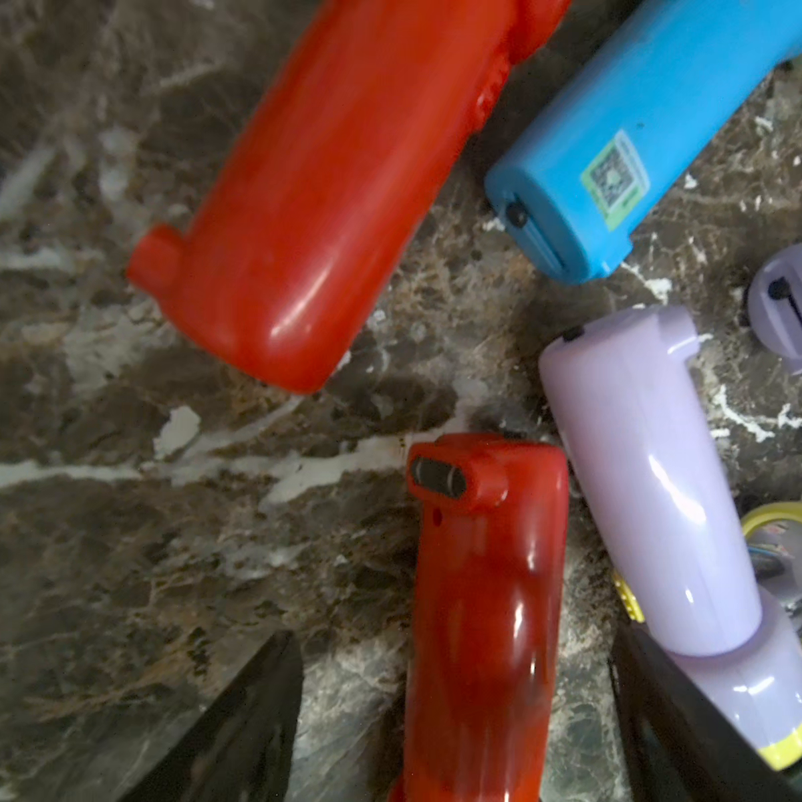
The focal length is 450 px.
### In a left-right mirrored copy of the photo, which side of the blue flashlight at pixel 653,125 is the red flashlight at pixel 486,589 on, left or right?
Right.

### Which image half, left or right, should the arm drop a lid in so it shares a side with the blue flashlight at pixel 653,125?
Right.

